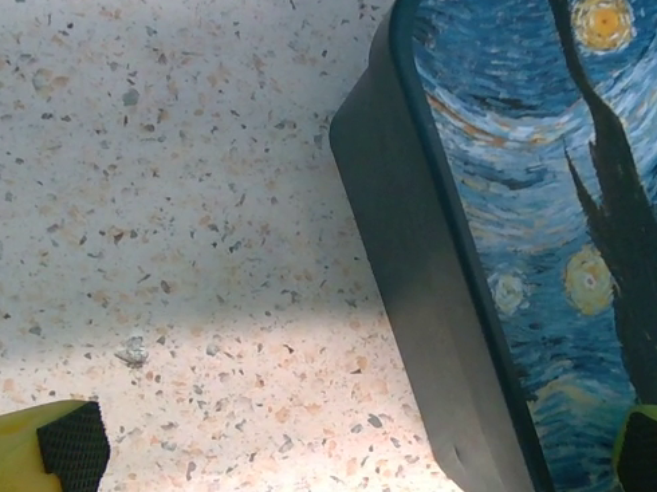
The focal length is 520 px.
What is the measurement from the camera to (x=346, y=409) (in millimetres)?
157

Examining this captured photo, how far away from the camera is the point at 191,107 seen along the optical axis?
152 millimetres

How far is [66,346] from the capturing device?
14.4 centimetres

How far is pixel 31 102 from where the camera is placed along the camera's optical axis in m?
0.145

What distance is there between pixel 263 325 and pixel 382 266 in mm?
40

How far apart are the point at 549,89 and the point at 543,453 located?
0.063m

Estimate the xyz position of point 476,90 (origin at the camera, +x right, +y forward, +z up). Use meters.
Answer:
(0.025, 0.088, 0.027)

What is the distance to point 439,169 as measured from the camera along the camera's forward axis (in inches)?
3.40

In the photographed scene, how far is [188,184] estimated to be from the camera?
151mm

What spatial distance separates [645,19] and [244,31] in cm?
10.6

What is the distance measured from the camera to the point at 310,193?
157 millimetres

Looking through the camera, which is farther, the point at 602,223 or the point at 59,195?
the point at 59,195

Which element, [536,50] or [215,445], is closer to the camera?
[536,50]

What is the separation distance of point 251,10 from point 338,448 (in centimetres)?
13.4

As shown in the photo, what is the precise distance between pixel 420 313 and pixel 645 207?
52mm

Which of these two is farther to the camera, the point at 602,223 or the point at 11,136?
the point at 11,136

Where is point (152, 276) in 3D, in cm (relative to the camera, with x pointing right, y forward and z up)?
(-4.9, 14.9, -0.9)

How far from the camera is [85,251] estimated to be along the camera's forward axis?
0.479ft

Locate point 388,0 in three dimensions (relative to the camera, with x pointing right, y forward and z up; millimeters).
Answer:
(19, 163, 78)

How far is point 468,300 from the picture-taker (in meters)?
0.089

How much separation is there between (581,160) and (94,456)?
0.330ft
